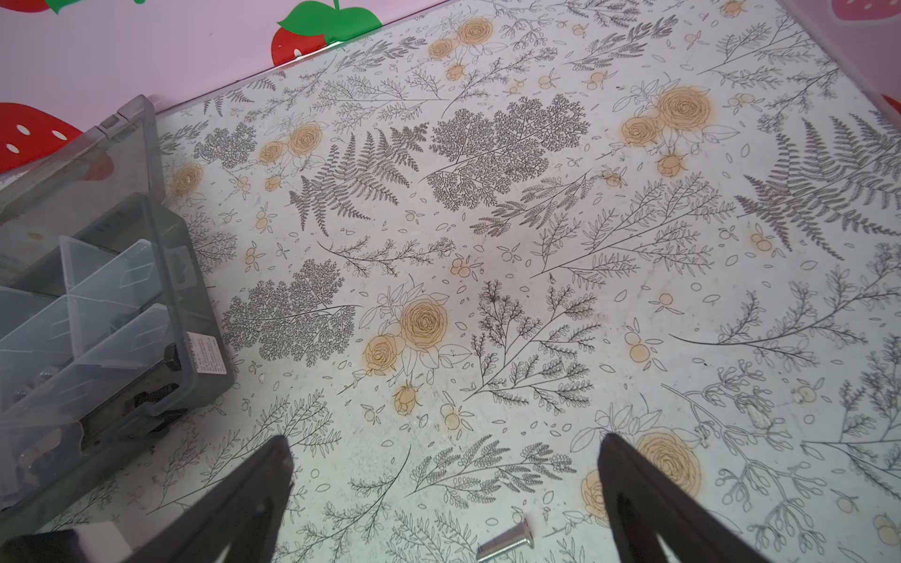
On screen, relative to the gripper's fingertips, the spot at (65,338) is higher.
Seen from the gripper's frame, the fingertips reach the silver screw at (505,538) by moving 38 mm to the right, 145 mm down and 49 mm forward.
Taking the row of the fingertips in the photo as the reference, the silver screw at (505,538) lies below it.
